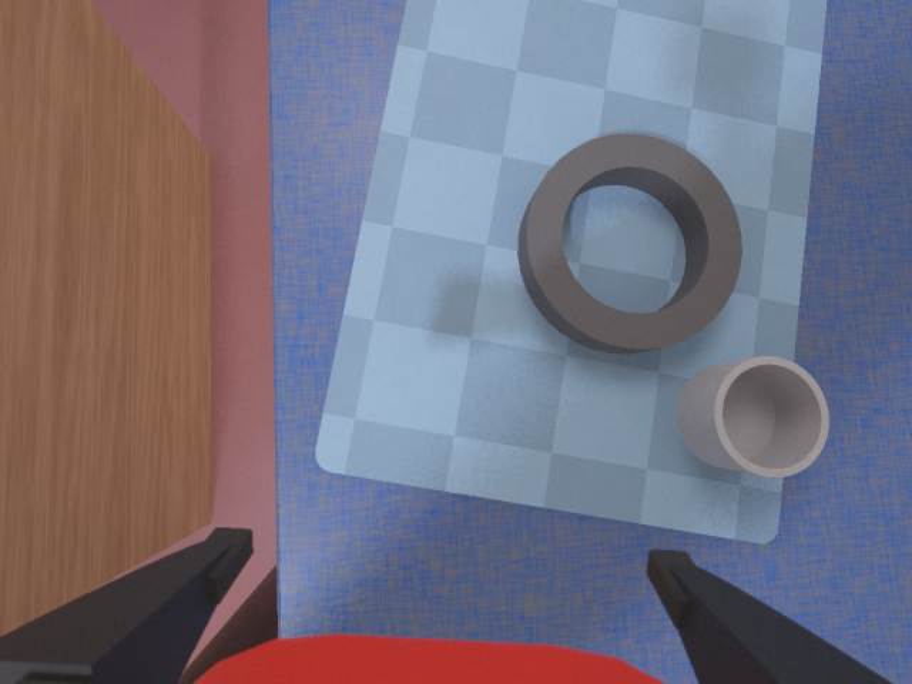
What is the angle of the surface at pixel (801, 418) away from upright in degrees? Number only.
1

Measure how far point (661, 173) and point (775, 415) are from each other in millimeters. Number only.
140

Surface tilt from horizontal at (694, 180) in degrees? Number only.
0

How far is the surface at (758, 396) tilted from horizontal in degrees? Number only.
1

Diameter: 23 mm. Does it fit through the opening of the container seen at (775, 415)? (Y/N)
Y.

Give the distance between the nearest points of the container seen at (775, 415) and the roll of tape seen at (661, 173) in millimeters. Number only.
21

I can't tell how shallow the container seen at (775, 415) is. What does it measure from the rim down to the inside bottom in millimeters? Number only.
34

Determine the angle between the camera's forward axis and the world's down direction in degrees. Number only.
9

